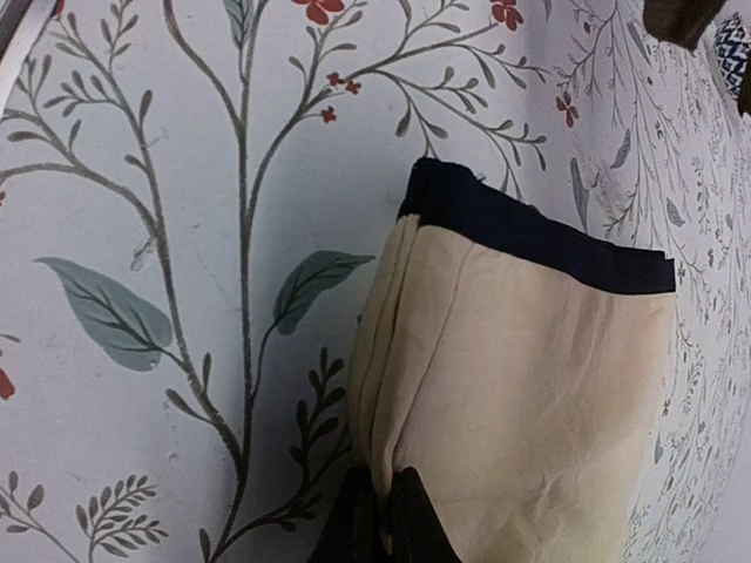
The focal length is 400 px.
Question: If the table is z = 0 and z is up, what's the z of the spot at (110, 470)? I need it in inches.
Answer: roughly 0.0 inches

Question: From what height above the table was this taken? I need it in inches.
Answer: roughly 3.4 inches

